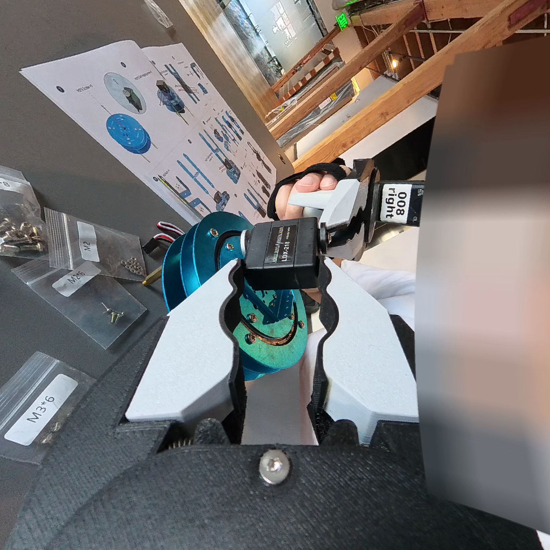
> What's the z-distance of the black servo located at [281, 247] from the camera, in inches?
5.7 in
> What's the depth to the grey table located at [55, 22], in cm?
25.6 cm
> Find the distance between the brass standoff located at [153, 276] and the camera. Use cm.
19.4 cm
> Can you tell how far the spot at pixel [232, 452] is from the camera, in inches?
2.0 in
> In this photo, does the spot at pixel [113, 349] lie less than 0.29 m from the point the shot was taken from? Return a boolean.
True
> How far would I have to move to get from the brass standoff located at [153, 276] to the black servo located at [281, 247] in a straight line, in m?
0.106 m
